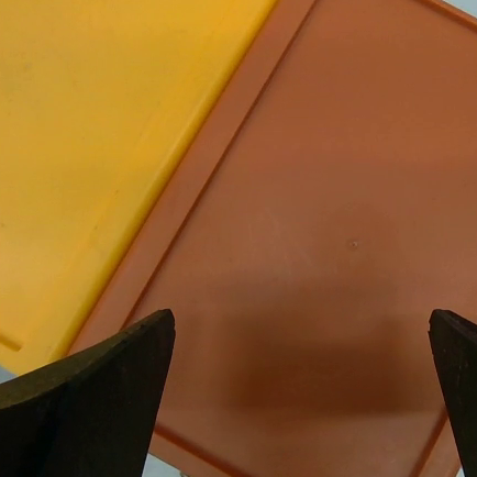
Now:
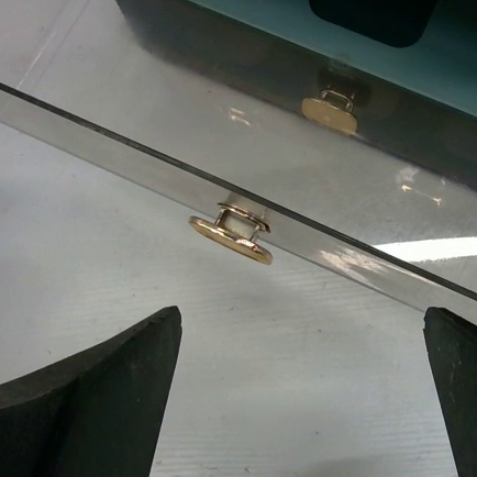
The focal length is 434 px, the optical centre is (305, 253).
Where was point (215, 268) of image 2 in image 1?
hidden
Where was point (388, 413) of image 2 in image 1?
out of view
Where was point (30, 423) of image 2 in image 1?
on the gripper
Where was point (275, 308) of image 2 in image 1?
hidden
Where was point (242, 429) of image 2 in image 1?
out of view
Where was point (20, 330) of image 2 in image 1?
out of view
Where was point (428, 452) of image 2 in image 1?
out of view
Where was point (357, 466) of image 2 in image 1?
out of view
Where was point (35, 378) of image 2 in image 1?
on the gripper
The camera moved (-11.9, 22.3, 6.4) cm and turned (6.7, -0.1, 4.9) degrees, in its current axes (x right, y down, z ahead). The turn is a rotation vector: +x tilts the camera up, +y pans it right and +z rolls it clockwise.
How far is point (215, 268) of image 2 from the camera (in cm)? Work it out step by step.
Same point in image 1: hidden, so can't triangulate
Depth ~ 30.6 cm
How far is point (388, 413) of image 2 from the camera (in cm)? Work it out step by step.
Same point in image 1: out of view, so can't triangulate
Depth ~ 28.4 cm
